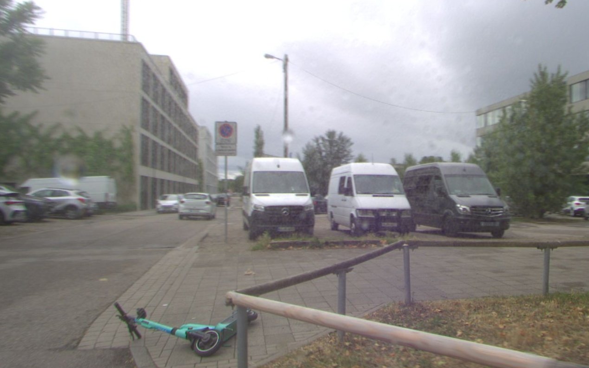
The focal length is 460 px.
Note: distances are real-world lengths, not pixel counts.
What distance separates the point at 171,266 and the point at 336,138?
50.8 metres

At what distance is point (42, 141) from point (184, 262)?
3741cm

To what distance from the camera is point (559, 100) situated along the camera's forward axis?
2562cm

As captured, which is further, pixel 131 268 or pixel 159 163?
pixel 159 163

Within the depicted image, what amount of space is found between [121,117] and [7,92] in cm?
2682

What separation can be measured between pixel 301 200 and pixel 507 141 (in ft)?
61.3

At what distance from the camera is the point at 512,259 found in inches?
371

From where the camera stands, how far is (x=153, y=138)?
4836 cm

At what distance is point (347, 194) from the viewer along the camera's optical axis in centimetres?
1483

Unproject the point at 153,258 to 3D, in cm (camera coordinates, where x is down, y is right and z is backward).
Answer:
(156, -304, -1046)

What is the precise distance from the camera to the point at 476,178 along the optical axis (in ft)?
52.8

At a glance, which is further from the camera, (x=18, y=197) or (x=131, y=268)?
(x=18, y=197)

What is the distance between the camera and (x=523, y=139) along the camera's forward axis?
26.0m

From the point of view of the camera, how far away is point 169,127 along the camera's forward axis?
59269 millimetres

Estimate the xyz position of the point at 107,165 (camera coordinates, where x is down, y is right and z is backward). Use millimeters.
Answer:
(-1536, -16057, -42073)

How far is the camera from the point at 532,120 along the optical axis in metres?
26.7

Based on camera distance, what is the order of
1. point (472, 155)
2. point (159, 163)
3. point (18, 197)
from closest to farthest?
point (18, 197) → point (159, 163) → point (472, 155)

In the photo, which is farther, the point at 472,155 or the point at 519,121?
the point at 472,155

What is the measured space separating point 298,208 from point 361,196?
221cm

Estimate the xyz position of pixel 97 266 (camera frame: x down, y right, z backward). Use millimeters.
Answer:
(1561, -3849, -9574)

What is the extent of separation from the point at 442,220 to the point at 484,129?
189 feet

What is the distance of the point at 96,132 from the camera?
4217 cm

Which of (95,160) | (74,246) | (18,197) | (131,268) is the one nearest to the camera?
(131,268)
